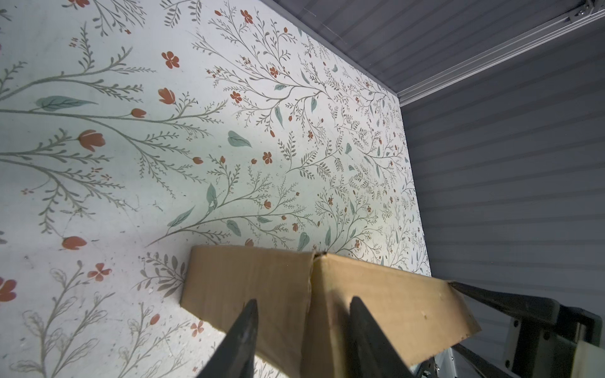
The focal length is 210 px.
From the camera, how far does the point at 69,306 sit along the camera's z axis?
5.81 inches

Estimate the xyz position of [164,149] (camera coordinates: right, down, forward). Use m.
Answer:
(-0.133, -0.036, 0.204)

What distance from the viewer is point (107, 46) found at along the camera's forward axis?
0.18 meters

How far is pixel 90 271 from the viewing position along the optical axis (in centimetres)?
15.7

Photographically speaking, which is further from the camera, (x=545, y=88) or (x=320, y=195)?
(x=545, y=88)

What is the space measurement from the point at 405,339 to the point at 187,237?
19.4 centimetres

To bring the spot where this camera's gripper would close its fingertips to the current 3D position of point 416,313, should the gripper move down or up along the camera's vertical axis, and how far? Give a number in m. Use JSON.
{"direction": "down", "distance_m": 0.027}

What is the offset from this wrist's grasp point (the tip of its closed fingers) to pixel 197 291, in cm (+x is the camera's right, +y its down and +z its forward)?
(-8.7, 2.8, 8.1)

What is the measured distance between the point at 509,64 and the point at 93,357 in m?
0.98

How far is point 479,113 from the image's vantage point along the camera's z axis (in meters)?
0.66

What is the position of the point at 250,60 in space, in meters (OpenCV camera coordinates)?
(-0.073, -0.168, 0.297)

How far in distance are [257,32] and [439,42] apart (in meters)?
0.52

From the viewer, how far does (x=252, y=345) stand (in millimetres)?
83

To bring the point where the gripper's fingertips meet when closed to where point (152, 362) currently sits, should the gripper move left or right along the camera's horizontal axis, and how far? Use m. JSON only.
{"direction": "left", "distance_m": 0.123}

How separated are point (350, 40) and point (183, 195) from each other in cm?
50.9

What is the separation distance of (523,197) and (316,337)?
80.2 cm

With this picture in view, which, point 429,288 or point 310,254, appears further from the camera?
point 429,288

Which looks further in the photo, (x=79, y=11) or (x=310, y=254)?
(x=79, y=11)

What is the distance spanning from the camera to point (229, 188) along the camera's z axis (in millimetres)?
245

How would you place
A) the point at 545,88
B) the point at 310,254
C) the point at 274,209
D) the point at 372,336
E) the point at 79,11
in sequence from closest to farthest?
1. the point at 372,336
2. the point at 310,254
3. the point at 79,11
4. the point at 274,209
5. the point at 545,88

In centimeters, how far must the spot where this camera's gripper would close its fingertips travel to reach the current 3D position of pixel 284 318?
0.8

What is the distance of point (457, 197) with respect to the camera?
0.70 metres

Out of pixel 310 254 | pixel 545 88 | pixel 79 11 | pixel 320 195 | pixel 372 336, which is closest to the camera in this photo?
pixel 372 336

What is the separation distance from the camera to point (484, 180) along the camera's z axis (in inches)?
25.72

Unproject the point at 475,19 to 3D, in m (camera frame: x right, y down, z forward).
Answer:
(0.407, -0.375, 0.498)

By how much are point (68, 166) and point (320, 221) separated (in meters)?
0.29

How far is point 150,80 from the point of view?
0.20m
